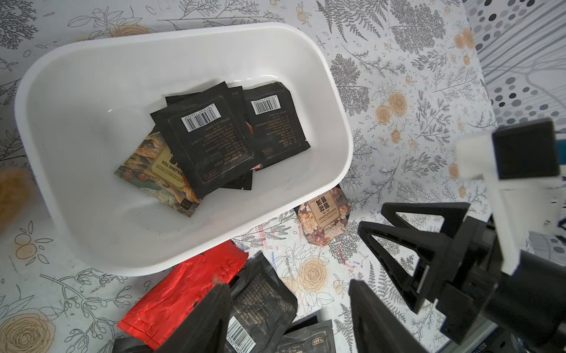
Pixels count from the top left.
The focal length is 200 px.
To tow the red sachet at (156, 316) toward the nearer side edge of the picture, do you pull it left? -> yes
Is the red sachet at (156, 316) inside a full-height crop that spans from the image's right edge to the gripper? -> no
